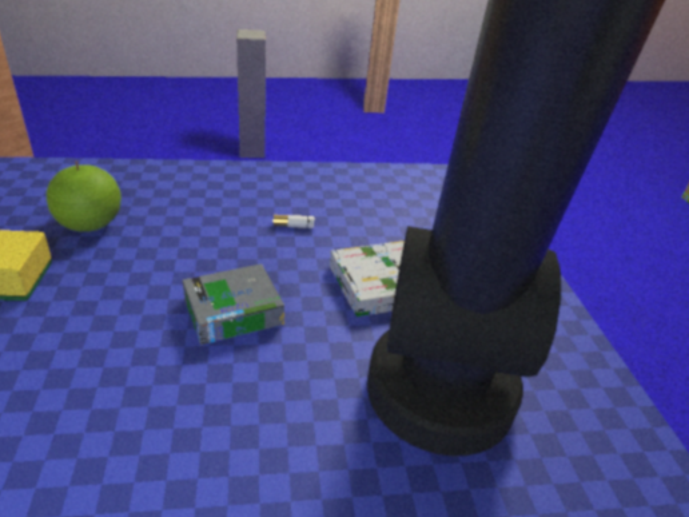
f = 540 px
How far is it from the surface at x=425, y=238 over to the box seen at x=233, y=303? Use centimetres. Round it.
around 21 centimetres
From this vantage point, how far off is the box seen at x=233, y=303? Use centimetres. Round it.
around 52 centimetres
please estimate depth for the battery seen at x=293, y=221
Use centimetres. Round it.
around 67 centimetres
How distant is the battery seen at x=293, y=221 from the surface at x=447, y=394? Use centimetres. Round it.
around 32 centimetres
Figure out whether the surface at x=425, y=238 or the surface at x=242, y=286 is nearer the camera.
the surface at x=425, y=238
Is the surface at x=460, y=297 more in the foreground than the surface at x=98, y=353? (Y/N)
Y
